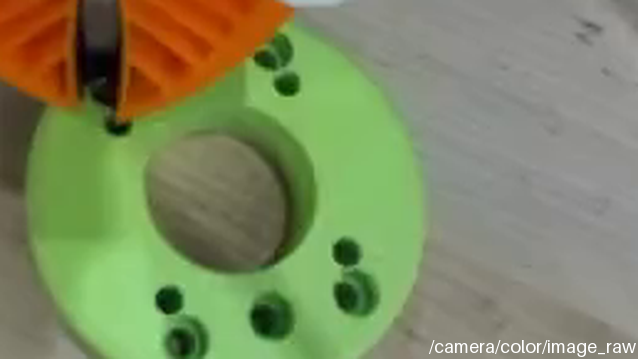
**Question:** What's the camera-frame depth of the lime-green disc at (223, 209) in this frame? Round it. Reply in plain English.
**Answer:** About 22 cm.

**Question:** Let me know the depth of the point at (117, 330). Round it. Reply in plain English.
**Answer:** I'd say 19 cm.

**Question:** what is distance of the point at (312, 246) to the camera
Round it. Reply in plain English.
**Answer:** Roughly 20 cm from the viewpoint.

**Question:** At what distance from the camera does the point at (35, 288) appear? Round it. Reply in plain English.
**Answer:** 20 cm.

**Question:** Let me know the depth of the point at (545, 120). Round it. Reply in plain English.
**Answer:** Its depth is about 25 cm.

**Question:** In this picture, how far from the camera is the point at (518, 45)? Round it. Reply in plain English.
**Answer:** Approximately 25 cm.

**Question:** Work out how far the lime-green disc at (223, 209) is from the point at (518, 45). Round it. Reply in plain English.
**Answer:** Around 9 cm.

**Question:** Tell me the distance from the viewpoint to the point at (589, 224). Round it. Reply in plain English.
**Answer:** The point at (589, 224) sits about 25 cm away.

